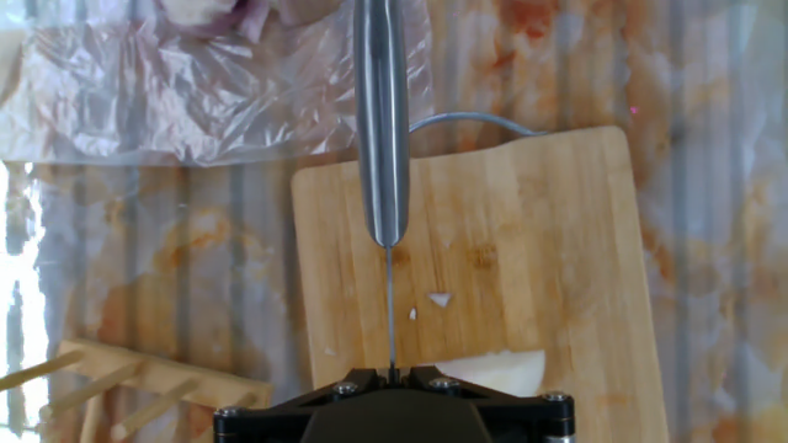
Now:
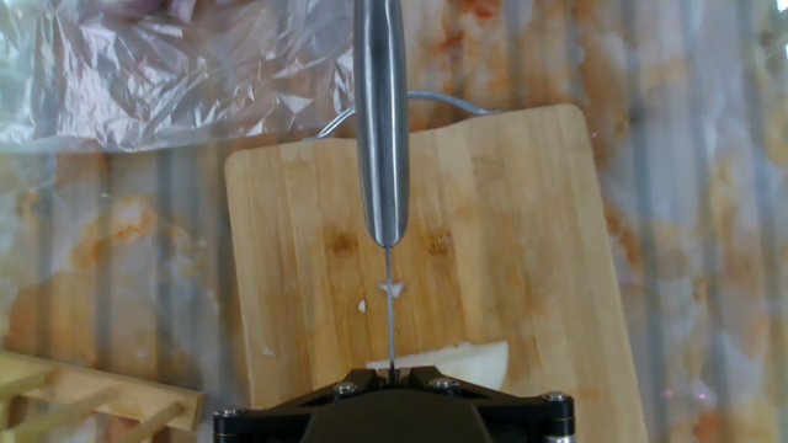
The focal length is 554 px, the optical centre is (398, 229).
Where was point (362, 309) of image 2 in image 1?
[413, 316]
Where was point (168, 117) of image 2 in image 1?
[240, 136]
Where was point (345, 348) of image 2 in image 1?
[397, 351]
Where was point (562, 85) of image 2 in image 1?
[607, 105]
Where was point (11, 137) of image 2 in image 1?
[99, 150]
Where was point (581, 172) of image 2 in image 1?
[621, 194]
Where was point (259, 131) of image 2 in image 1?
[322, 149]
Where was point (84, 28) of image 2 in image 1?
[163, 51]
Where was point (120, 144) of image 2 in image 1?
[196, 159]
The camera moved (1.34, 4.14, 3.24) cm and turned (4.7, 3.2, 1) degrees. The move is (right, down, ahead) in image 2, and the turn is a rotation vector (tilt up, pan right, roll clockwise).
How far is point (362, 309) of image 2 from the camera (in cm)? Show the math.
In image 1: (413, 316)
Lens distortion: small
Corrected for the turn = (413, 316) rotated by (-4.7, -3.2, -1) degrees = (384, 363)
Disparity in y = 363 - 309 = 54 px
Pixels from centre = 363 - 229 = 134 px
Depth = (focal length * move down - pixels from centre * move ahead) / disparity = (554 * 4.14 - 134 * 3.24) / 54 = (2293.56 - 434.16) / 54 = 1859.4 / 54 = 34.4 cm
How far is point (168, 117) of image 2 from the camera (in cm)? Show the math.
In image 1: (240, 136)
Lens distortion: small
Corrected for the turn = (240, 136) rotated by (-4.7, -3.2, -1) degrees = (207, 184)
Disparity in y = 184 - 117 = 67 px
Pixels from centre = 184 - 229 = -45 px
Depth = (focal length * move down - pixels from centre * move ahead) / disparity = (554 * 4.14 - (-45) * 3.24) / 67 = (2293.56 - (-145.8)) / 67 = 2439.36 / 67 = 36.4 cm
